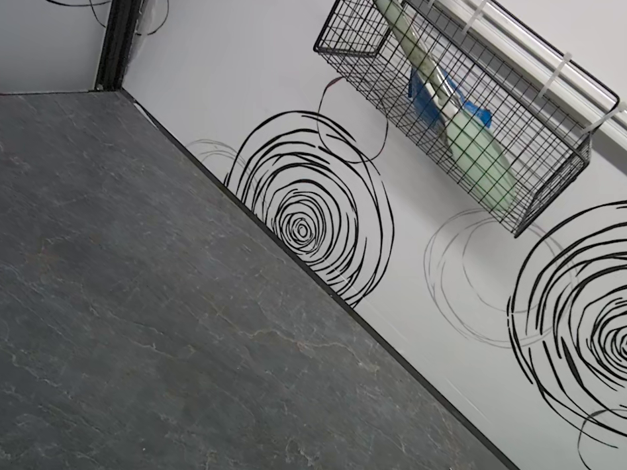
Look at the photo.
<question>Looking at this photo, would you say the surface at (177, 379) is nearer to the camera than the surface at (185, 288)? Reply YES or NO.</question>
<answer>YES.</answer>
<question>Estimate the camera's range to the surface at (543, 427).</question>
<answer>23.8 inches.</answer>
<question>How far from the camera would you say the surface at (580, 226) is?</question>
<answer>20.5 inches.</answer>
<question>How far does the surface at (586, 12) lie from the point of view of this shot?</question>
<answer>18.0 inches.</answer>
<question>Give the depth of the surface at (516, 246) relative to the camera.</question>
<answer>22.5 inches.</answer>
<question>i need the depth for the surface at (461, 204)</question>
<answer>23.7 inches.</answer>
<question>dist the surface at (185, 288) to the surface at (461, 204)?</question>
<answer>14.9 inches.</answer>
